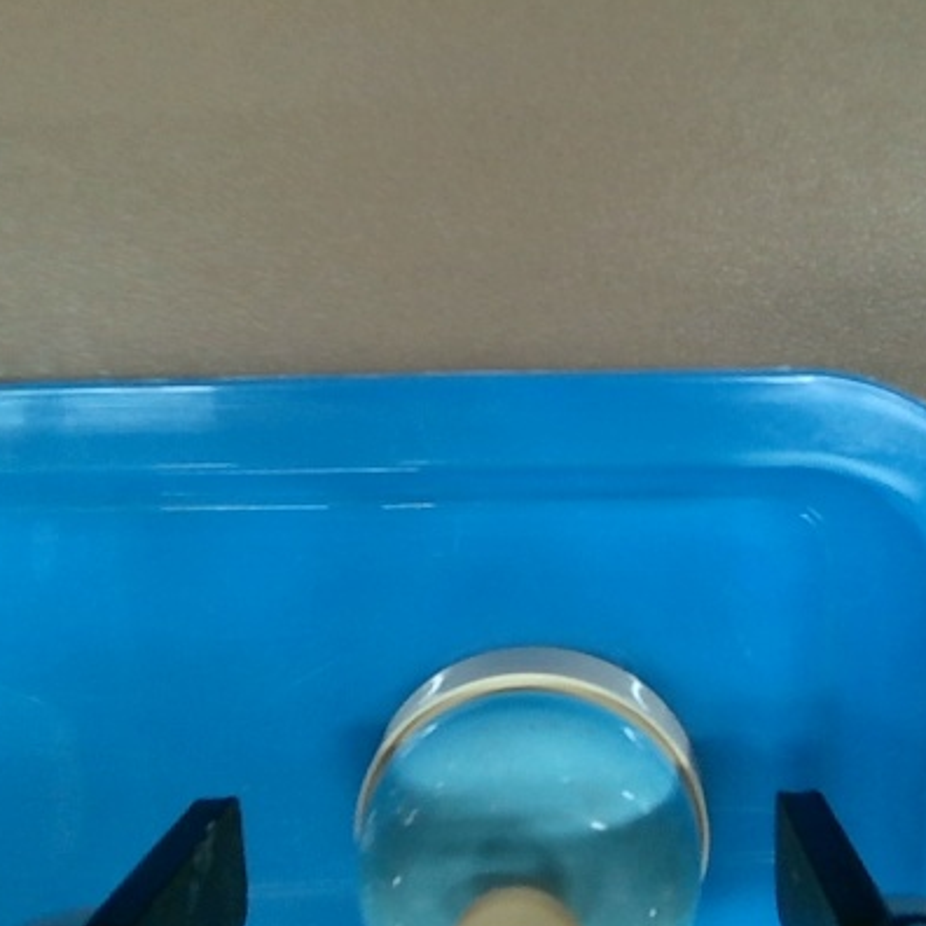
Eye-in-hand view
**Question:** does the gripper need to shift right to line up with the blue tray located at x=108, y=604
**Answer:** no

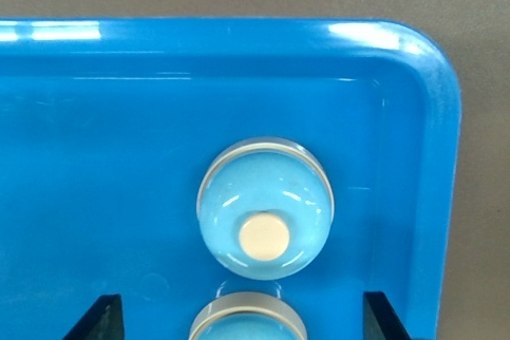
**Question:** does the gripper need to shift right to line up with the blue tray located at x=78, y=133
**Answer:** no

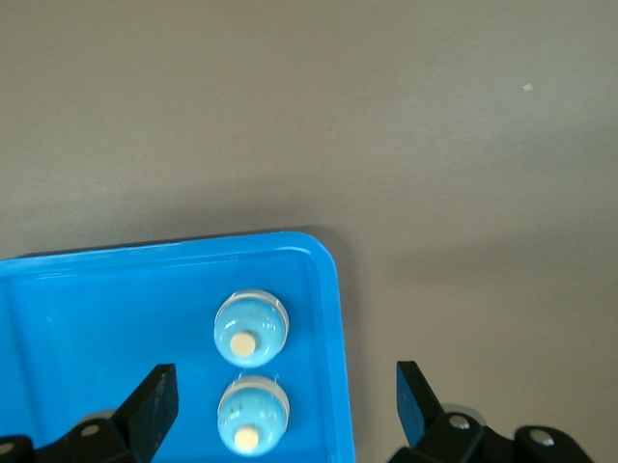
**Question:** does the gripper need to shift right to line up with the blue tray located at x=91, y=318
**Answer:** no

